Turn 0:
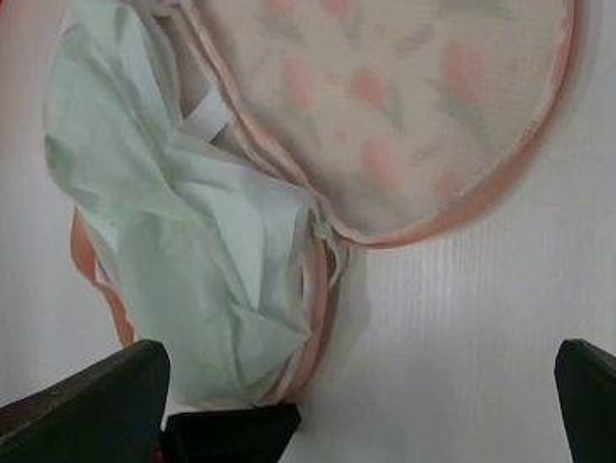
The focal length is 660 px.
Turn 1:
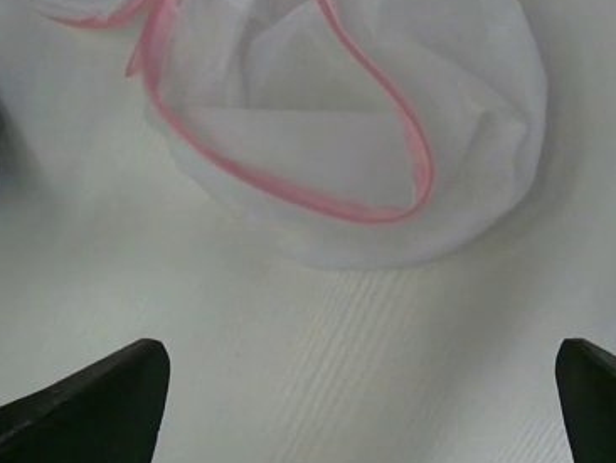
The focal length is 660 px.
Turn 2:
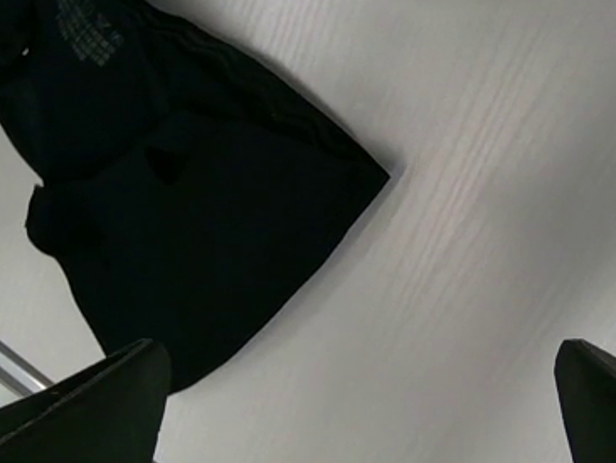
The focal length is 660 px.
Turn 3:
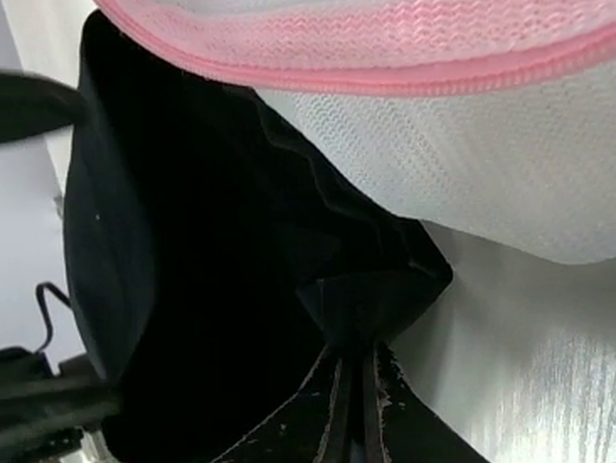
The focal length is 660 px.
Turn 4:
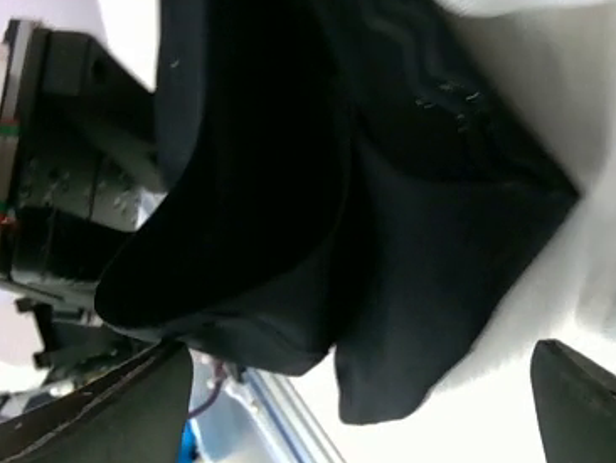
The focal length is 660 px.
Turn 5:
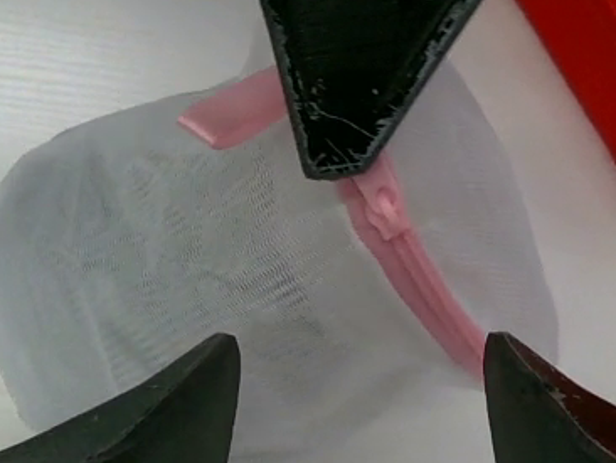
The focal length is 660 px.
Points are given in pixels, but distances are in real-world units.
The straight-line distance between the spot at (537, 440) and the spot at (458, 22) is 7 centimetres.
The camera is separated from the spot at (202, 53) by 36 centimetres.
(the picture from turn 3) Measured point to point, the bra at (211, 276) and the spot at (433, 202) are 9 centimetres apart.
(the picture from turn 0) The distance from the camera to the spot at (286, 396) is 38 centimetres.
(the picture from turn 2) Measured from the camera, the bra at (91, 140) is 31 centimetres away.
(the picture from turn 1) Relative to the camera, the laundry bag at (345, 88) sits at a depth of 35 centimetres.
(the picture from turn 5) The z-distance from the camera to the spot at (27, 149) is 33 centimetres.
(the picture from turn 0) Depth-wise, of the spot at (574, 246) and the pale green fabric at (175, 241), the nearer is the spot at (574, 246).
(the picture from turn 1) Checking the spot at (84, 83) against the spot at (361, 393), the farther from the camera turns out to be the spot at (84, 83).
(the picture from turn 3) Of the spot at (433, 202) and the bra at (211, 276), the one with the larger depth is the bra at (211, 276).
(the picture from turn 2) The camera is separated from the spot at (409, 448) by 29 centimetres.
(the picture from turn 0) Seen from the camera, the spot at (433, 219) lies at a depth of 31 centimetres.
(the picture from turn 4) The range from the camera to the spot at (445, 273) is 16 centimetres.
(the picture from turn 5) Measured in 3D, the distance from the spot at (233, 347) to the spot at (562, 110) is 36 centimetres.
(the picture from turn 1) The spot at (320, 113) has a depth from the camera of 33 centimetres.
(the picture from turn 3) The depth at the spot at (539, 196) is 8 centimetres.
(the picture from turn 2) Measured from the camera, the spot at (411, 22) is 25 centimetres away.
